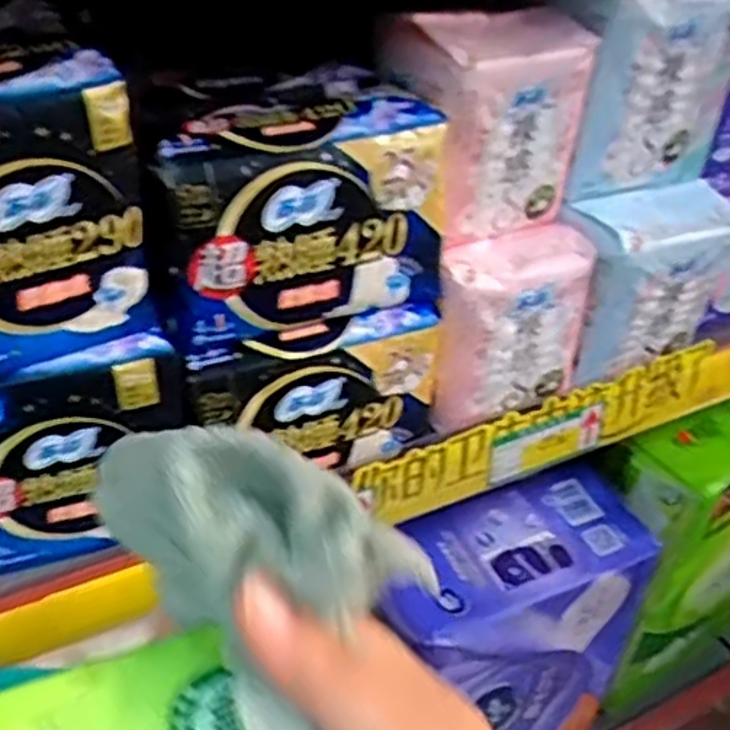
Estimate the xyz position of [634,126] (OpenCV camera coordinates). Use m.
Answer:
(0.154, -0.136, 0.470)

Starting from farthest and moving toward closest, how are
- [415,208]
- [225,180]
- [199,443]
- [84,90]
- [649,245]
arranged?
[649,245] → [415,208] → [225,180] → [84,90] → [199,443]

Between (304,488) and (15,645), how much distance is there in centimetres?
22.3

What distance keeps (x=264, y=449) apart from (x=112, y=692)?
71 mm

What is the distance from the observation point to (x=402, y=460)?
458mm

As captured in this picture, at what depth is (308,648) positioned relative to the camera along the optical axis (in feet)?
0.662

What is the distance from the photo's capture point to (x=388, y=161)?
380 mm

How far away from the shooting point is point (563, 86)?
17.07 inches

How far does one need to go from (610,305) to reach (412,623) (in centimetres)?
24.2

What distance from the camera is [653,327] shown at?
1.690ft

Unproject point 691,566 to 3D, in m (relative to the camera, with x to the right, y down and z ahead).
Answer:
(0.260, 0.161, 0.654)

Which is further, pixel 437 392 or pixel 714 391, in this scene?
pixel 714 391

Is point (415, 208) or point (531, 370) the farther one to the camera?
point (531, 370)

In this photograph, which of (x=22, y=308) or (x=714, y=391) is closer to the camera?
(x=22, y=308)

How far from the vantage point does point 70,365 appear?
34.7 centimetres

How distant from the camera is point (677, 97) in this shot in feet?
1.529

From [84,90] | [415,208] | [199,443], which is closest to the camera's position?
[199,443]

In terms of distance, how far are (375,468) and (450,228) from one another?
139 mm

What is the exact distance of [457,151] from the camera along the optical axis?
1.377 ft

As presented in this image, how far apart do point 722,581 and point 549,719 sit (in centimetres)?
19.5

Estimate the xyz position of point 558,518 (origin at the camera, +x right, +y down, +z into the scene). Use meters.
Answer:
(0.145, 0.115, 0.615)

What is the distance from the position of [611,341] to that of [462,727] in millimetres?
343

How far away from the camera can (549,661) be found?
2.033ft
